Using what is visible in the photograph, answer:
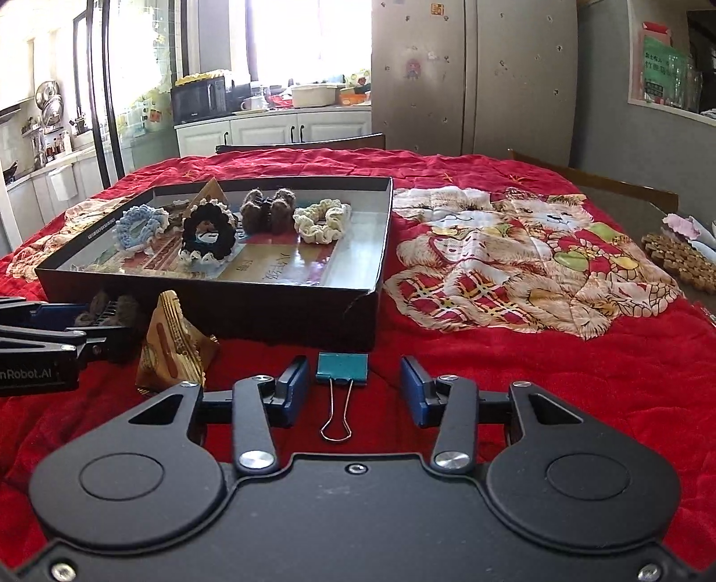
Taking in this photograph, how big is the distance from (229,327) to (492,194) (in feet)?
1.199

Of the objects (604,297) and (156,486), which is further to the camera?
(604,297)

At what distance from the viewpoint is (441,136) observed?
130.9 cm

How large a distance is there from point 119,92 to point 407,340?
2294mm

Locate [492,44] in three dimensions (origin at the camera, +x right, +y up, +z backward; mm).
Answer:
(563, 985, -1036)

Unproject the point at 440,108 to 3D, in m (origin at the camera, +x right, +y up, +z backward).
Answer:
(0.358, 0.736, -1.245)

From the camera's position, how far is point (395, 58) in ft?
3.809

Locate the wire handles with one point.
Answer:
[331,410]

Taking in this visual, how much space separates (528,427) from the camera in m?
0.063

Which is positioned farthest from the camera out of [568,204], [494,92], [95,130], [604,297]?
[95,130]

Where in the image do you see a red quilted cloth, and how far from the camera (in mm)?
(492,367), 169 mm

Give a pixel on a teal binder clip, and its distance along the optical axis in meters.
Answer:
(343, 369), 0.168 meters

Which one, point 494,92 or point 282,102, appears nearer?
point 494,92

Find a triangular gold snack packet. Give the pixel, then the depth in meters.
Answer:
(174, 345), 0.149 meters

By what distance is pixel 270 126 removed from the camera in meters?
1.766

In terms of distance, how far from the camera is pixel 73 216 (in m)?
0.439

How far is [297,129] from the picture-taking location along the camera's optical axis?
1.757 metres

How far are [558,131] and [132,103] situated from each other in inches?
96.15

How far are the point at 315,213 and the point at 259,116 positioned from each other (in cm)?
175.7

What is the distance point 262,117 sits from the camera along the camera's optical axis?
1742 millimetres

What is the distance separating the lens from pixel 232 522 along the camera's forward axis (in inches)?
1.53
